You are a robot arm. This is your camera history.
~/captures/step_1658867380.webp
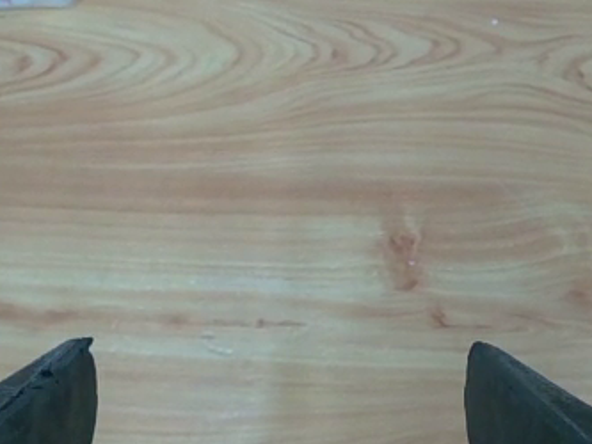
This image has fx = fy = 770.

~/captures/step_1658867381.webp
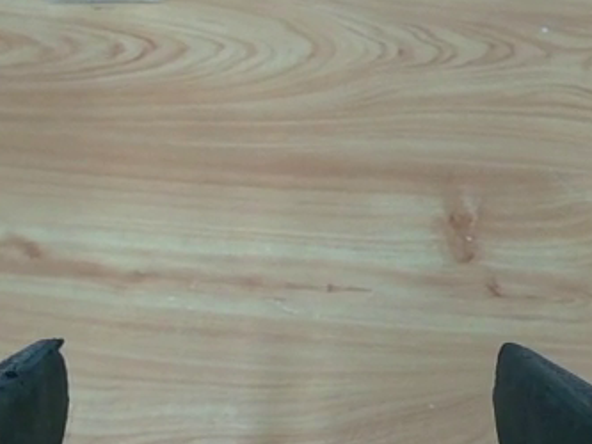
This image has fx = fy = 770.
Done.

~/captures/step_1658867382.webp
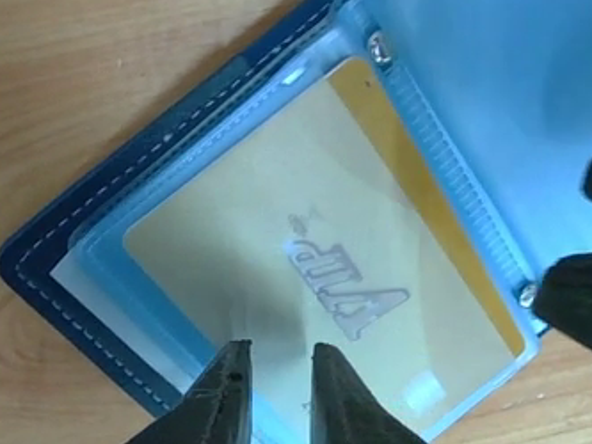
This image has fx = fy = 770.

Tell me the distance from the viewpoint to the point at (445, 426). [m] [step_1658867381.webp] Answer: About 0.343 metres.
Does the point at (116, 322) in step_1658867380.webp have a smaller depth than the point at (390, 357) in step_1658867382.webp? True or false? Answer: False.
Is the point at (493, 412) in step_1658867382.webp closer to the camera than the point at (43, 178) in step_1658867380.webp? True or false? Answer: True.
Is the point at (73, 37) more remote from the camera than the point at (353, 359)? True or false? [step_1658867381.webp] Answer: True.
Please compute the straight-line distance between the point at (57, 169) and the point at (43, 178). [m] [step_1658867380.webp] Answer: About 0.008 metres.
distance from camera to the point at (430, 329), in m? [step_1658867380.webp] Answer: About 0.327 metres.
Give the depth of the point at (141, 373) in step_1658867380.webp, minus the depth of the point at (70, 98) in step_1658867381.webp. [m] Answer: -0.071 metres.
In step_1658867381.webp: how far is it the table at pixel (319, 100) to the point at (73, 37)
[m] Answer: About 0.136 metres.
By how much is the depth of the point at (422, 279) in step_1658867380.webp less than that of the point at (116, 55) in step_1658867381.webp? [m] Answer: 0.075 metres.
